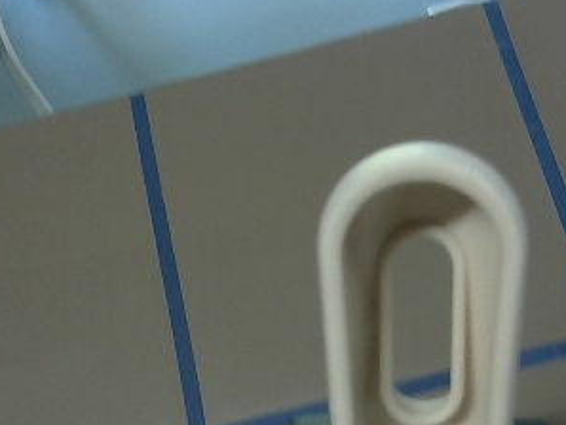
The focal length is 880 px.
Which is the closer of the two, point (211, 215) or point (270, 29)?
point (211, 215)

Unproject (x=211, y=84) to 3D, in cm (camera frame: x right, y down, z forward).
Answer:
(-4.8, -8.7, 61.1)

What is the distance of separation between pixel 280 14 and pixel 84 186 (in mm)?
943

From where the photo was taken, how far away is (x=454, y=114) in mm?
564

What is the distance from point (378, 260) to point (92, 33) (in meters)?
1.47

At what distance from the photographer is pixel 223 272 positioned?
1.781 ft

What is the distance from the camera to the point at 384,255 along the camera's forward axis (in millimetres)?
142

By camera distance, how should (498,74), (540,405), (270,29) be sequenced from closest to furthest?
(540,405), (498,74), (270,29)

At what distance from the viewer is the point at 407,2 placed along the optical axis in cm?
143.7

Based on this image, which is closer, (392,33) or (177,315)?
(177,315)

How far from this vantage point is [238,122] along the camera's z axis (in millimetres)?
594

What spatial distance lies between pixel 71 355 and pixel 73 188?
0.12 meters

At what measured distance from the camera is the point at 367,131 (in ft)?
1.87

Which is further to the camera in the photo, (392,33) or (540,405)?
(392,33)

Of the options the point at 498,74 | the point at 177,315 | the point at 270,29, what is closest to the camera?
the point at 177,315

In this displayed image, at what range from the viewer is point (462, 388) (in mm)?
146

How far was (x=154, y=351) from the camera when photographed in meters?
0.53

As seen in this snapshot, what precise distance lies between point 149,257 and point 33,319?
80 millimetres

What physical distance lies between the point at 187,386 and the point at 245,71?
8.78 inches

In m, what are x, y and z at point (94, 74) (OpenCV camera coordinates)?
(-0.308, -0.224, 1.493)

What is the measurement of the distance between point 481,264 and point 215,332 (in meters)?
0.40

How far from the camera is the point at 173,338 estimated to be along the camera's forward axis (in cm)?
52.6

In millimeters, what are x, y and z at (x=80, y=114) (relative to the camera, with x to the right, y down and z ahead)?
(-137, -66, 619)
